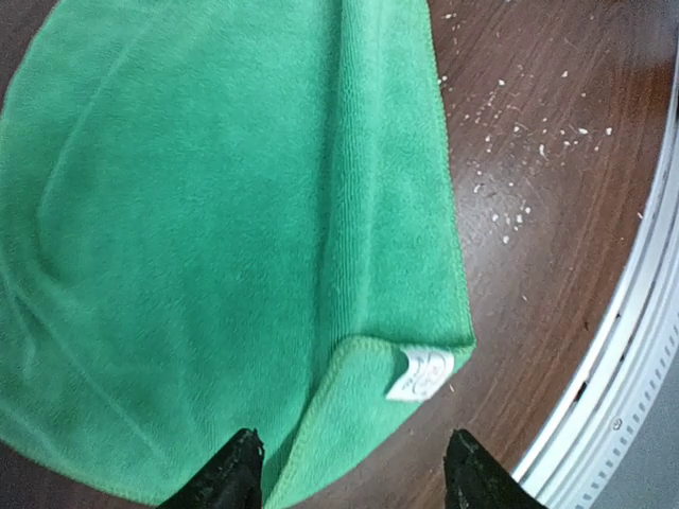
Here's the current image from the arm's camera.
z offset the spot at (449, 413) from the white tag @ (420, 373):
1.2 inches
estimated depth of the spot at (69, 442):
5.0 inches
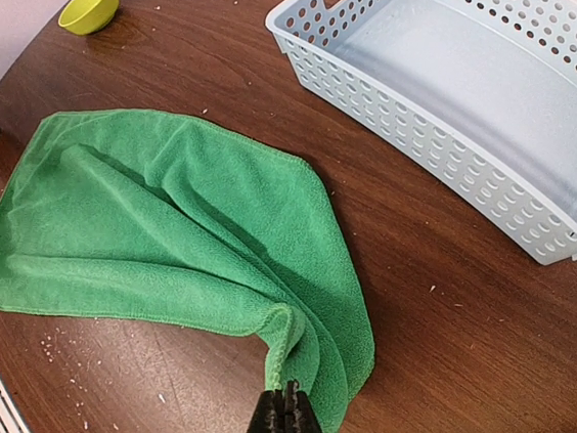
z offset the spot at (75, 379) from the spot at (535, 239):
3.0 inches
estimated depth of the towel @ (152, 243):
11.4 inches
